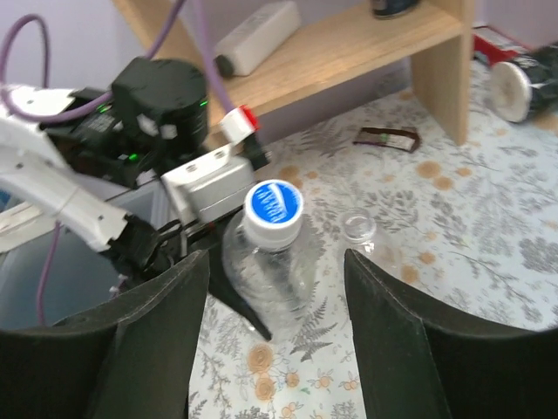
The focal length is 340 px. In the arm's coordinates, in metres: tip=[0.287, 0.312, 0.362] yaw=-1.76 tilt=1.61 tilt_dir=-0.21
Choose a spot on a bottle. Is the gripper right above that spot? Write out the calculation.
Bottle: pixel (270, 252)
Going straight down, the gripper lands: below the image
Offset right in the image ≈ -0.014 m
Offset up in the image ≈ 0.025 m
Image right, in the arm's axes = (cos(yaw), sin(yaw)) = (cos(-1.76), sin(-1.76)) = (-0.188, -0.982)
Image up, in the arm's axes = (-sin(yaw), cos(yaw)) = (0.982, -0.188)
Move = offset right · image right + offset up · image up = -0.014 · (-0.188, -0.982) + 0.025 · (0.982, -0.188) = (0.027, 0.009) m
Target = tip + move = (0.287, 0.312) + (0.027, 0.009) = (0.314, 0.321) m
Length of the move = √(0.027² + 0.009²) = 0.028 m
Lined up (within 0.02 m)? 0.028 ≥ 0.02, so no
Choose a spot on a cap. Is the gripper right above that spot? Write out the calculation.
Cap: pixel (274, 204)
Going straight down, the gripper lands: below the image
Offset right in the image ≈ -0.001 m
Offset up in the image ≈ 0.031 m
Image right, in the arm's axes = (cos(yaw), sin(yaw)) = (cos(-1.76), sin(-1.76)) = (-0.188, -0.982)
Image up, in the arm's axes = (-sin(yaw), cos(yaw)) = (0.982, -0.188)
Move = offset right · image right + offset up · image up = -0.001 · (-0.188, -0.982) + 0.031 · (0.982, -0.188) = (0.031, -0.005) m
Target = tip + move = (0.287, 0.312) + (0.031, -0.005) = (0.318, 0.307) m
Length of the move = √(0.031² + (-0.005)²) = 0.031 m
Lined up (within 0.02 m)? 0.031 ≥ 0.02, so no
